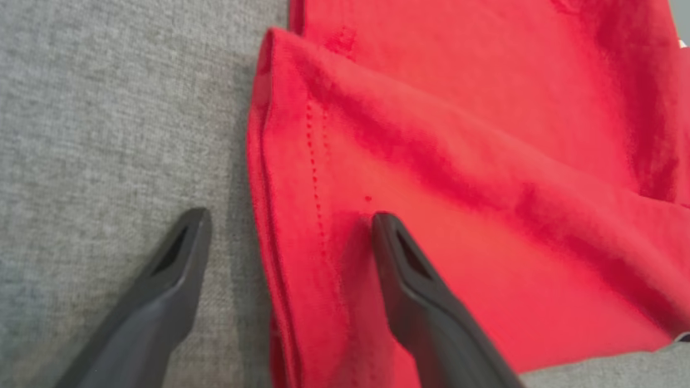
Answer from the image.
The folded hem at pixel column 311, row 267 and pixel column 371, row 8: which of them is farther from the lens?
Pixel column 371, row 8 lies farther out.
Pixel column 325, row 384 vs pixel column 485, row 160, which is nearer the lens?
Pixel column 325, row 384, by the look of it.
is pixel column 455, row 347 further away than 30 millimetres from cam
Yes or no?
yes
How far is pixel column 357, row 252 from me, looking through this camera? Measure in mm.
Maybe 108 millimetres.
what is distance of pixel column 243, row 85 to the camera
Measure in mm.
I'd say 101 millimetres.
